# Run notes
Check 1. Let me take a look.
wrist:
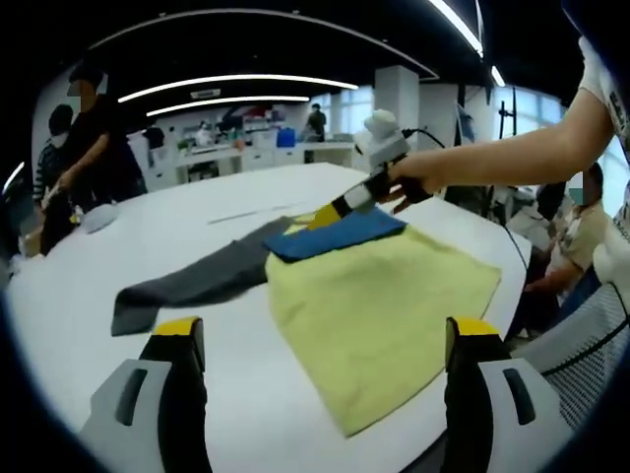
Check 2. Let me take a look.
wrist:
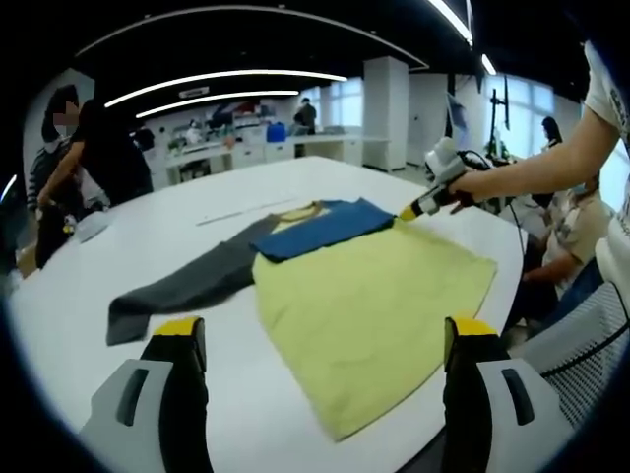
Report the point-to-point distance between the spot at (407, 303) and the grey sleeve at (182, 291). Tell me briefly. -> roughly 0.331 meters
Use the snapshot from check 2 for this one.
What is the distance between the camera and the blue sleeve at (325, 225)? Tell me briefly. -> The depth is 0.427 meters.
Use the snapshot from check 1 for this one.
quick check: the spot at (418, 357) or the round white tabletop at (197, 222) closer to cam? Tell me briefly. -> It's the spot at (418, 357).
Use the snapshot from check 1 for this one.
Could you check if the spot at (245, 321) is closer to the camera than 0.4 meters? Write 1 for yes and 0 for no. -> 1
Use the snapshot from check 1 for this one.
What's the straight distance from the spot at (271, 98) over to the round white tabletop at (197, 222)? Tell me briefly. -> My estimate is 5.618 meters.
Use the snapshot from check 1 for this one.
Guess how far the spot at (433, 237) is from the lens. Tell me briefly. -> 0.425 meters, roughly.
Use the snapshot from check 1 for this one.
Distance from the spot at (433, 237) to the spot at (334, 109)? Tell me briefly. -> The distance is about 5.797 meters.
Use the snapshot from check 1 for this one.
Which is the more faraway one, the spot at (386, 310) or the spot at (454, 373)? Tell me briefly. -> The spot at (386, 310) is further.
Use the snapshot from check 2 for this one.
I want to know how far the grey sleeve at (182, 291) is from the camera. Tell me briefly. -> Depth: 0.260 meters.
